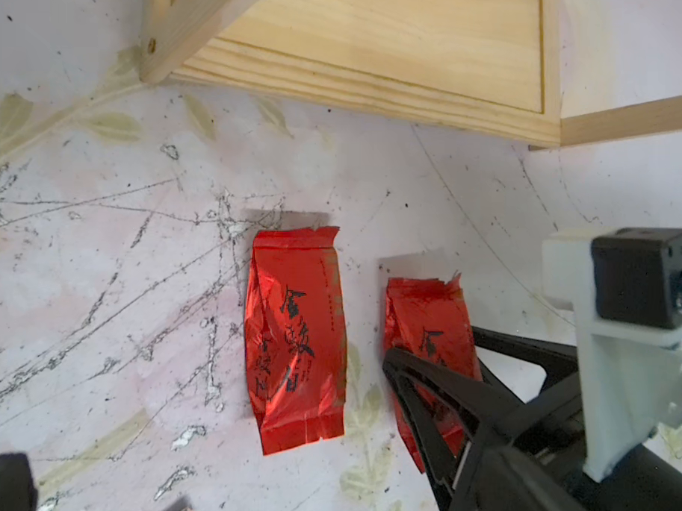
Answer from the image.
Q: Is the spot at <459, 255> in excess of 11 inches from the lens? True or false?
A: true
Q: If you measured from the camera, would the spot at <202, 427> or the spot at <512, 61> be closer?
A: the spot at <202, 427>
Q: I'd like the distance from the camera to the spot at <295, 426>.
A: 10.4 inches
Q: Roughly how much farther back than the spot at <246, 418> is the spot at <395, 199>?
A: 2.4 inches
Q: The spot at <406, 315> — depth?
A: 11.8 inches
